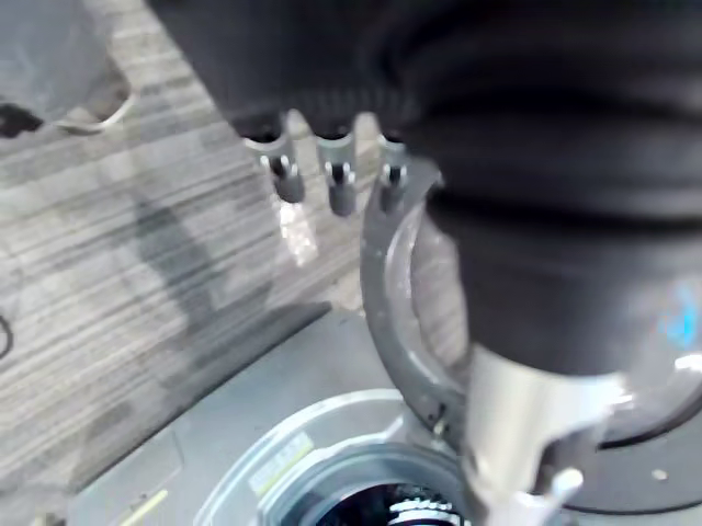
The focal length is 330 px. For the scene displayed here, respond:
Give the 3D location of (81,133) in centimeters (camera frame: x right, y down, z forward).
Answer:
(-34.7, -17.1, 41.2)

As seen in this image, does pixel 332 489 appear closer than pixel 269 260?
Yes

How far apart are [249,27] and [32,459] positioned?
69.6cm

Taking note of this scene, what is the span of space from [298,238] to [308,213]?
0.053 meters

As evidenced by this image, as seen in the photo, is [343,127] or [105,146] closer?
[343,127]

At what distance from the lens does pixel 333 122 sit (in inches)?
3.38

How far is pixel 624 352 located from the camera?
0.172 feet

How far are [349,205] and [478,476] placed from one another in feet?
0.511

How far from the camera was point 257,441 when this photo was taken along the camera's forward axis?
0.495 m

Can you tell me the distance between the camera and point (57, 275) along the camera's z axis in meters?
0.436

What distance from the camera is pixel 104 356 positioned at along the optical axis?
498mm

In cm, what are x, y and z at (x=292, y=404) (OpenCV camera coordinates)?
(-10.9, 21.8, 53.3)

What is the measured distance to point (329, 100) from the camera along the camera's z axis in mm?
74

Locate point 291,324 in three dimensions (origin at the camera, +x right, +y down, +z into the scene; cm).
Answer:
(-14.6, 11.6, 70.2)

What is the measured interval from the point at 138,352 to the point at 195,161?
12.38 inches

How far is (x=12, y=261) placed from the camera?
15.91 inches

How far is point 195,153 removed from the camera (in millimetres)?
499

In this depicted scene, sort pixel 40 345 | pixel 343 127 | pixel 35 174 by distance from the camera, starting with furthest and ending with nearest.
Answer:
pixel 40 345
pixel 35 174
pixel 343 127

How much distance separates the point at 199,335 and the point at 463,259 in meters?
0.614

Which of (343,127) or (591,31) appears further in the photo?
(343,127)

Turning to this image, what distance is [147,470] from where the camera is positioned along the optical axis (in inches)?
19.86

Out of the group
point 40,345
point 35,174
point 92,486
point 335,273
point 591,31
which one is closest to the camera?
point 591,31

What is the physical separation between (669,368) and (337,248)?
0.569m
